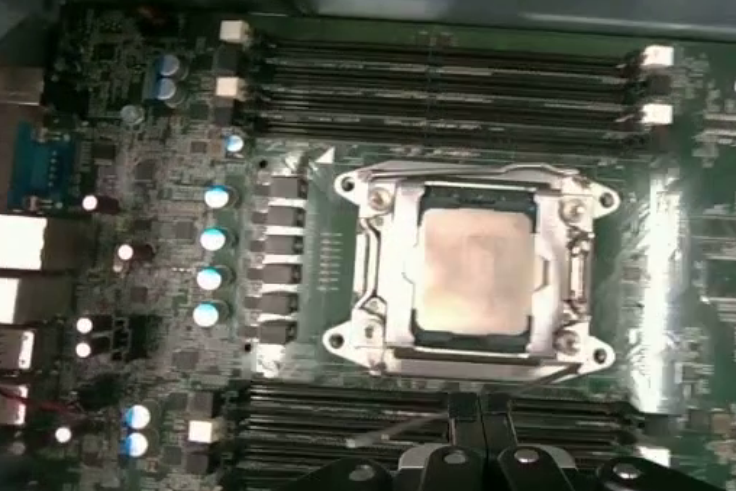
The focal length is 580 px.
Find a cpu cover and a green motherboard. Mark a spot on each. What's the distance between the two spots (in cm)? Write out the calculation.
Cpu cover: at (478, 180), depth ≈ 20.8 cm
Green motherboard: at (725, 262), depth ≈ 20.9 cm
Difference in the image plane ≈ 9.5 cm
Depth difference = 20.9 - 20.8 = 0.1 cm
Total distance = sqrt(difference in the image plane^2 + depth difference^2) = sqrt(9.5^2 + 0.1^2) = 9.5 cm
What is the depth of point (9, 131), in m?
0.191
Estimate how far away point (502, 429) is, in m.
0.133
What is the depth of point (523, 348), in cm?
19.9
